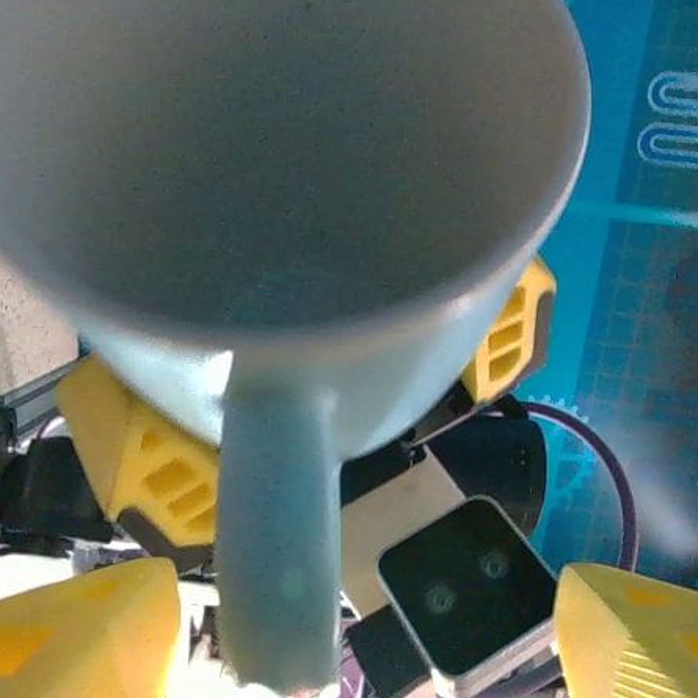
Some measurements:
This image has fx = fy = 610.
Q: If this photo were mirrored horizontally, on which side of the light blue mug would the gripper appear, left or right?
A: Left
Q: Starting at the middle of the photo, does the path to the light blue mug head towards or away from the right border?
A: Away from
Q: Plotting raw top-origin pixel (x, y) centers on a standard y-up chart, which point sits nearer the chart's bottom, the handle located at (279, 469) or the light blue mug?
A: The light blue mug
